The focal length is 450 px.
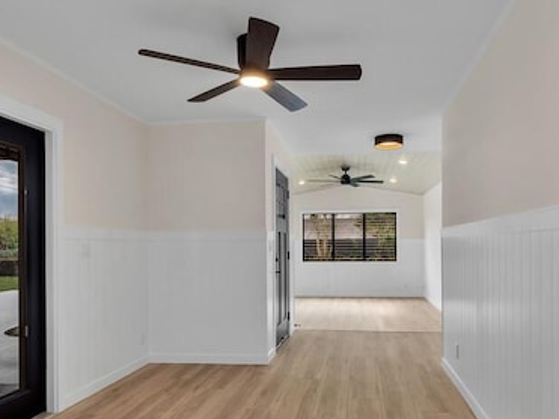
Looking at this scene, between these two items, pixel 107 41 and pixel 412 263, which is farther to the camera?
pixel 412 263

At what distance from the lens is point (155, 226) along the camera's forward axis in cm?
466

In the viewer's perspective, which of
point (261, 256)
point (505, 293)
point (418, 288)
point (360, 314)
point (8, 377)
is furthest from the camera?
point (418, 288)

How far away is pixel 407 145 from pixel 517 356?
3748mm

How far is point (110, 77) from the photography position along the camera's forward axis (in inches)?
140

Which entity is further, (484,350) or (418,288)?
(418,288)

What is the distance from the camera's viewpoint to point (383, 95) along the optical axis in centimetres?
377

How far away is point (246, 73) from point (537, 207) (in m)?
1.72

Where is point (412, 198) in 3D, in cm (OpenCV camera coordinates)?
(318, -23, 1053)

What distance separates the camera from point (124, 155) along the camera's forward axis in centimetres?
432

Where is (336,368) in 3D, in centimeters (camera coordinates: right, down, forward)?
(55, 153, 411)

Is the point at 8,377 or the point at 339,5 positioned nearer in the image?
the point at 339,5

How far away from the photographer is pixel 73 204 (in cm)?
354

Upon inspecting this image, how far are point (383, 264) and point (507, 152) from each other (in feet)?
27.3

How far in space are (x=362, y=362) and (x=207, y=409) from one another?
1813 millimetres

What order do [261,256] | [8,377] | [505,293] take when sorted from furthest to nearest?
[261,256]
[8,377]
[505,293]

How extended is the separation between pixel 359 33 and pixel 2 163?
2.36 m

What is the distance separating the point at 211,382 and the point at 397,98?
2880 millimetres

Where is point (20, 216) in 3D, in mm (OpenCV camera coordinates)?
(-1709, 67, 3159)

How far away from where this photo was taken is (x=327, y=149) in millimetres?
5864

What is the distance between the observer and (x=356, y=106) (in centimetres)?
404

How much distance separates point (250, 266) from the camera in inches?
175

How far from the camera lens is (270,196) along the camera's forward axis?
473 centimetres
